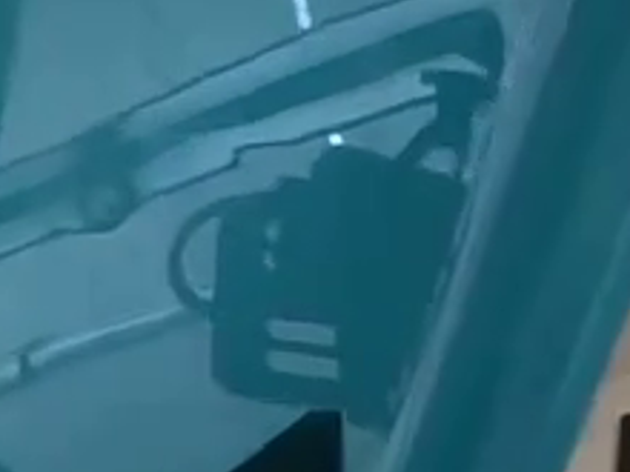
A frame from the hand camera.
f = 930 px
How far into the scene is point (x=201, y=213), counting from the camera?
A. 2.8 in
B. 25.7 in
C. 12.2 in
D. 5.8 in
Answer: D
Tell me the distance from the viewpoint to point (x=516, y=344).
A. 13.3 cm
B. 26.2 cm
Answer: A
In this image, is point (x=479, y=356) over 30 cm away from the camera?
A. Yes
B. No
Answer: B
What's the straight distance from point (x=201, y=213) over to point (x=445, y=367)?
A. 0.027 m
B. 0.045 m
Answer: B
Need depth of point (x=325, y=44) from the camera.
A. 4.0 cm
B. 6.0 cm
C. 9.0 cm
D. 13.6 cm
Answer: D
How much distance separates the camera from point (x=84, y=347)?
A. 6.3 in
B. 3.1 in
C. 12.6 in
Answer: A
